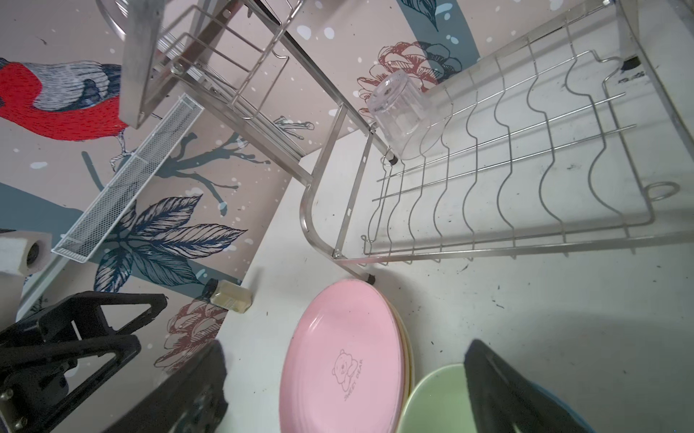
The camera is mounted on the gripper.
Which direction, right or left, gets the pink plate at (343, 372) over to the dish rack at (550, 164)?
Answer: right
To get to the dish rack at (550, 164), what vertical direction in the photo does the pink plate at (343, 372) need to move in?
Answer: up
Does pushing the gripper 14 cm ahead make its fingertips overshoot the dish rack at (550, 164)?
Answer: no
